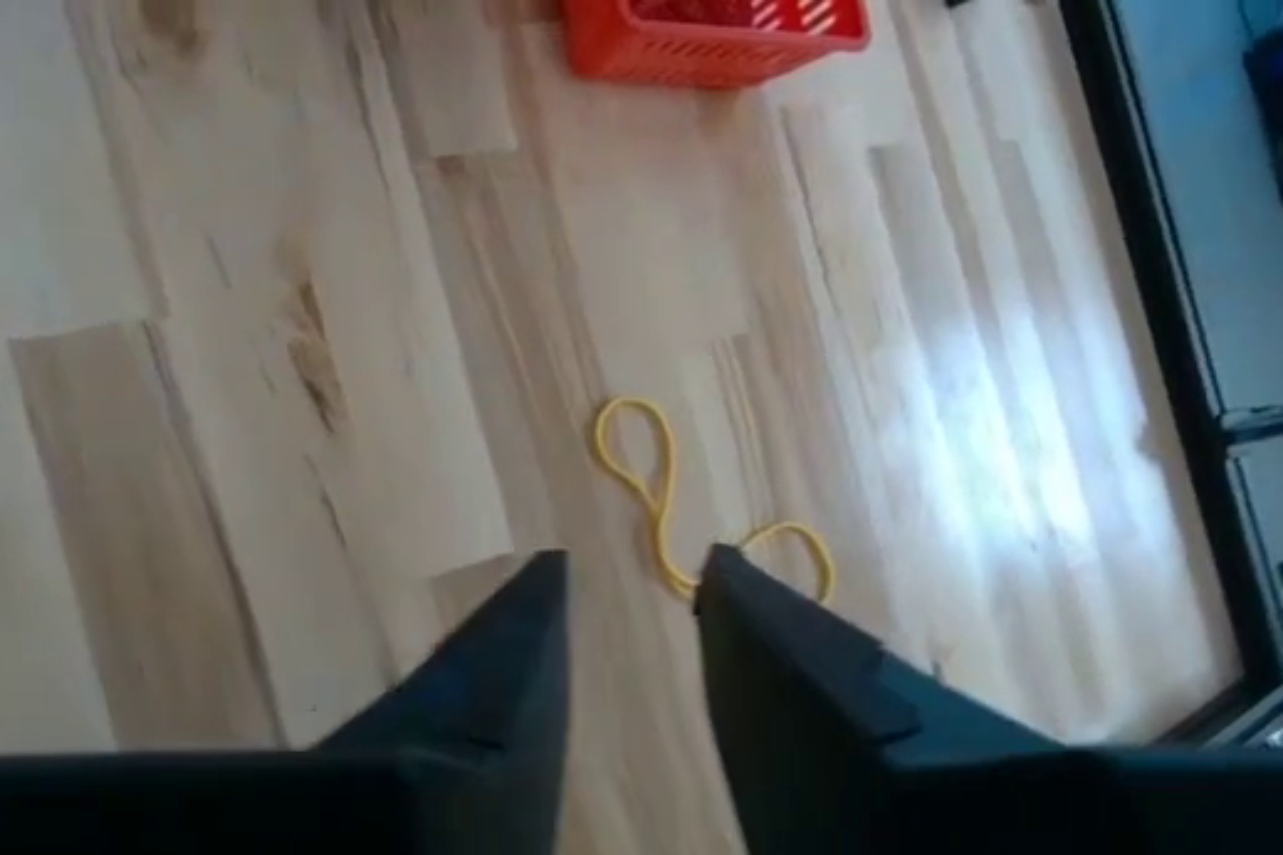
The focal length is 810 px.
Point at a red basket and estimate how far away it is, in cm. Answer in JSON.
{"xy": [742, 40], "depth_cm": 28.5}
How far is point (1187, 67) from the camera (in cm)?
220.4
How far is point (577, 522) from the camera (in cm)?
29.6
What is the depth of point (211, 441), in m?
0.25
